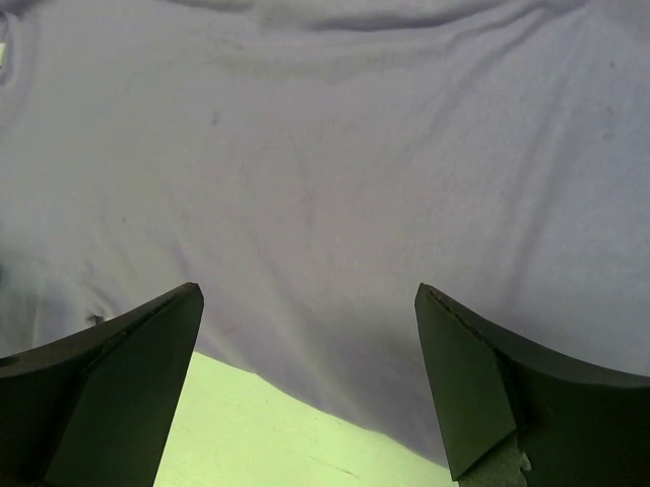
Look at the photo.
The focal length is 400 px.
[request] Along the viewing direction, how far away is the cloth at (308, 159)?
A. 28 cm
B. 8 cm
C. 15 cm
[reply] A.
